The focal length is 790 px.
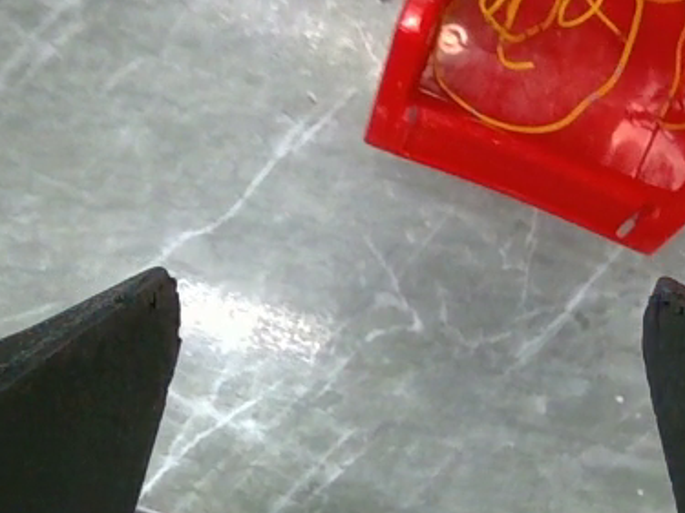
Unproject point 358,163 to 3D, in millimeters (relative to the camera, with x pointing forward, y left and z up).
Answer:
(326, -7, 39)

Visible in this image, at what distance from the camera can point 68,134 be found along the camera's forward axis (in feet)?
1.099

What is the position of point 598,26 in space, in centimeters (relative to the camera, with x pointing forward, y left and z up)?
(30.3, -10.3, 9.3)

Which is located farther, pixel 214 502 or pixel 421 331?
pixel 214 502

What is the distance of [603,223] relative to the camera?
0.943 ft

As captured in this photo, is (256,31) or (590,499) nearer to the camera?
(256,31)

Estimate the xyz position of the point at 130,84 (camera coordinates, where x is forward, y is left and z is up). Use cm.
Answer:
(32.9, 8.5, 7.0)

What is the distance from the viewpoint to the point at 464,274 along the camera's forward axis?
0.331 meters

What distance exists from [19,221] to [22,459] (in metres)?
0.264

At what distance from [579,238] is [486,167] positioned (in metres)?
0.065

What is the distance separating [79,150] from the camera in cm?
33.6

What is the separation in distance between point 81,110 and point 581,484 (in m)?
0.265

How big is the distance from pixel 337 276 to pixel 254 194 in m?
0.048

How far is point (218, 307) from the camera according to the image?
34.3 cm

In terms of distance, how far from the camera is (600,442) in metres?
0.339

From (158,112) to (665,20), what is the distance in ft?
0.689

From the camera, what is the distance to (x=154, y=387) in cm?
14.3

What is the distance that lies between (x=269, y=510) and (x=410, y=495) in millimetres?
61

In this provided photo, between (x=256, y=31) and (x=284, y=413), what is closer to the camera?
(x=256, y=31)

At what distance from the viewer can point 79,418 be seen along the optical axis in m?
0.115

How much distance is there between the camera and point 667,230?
0.902ft
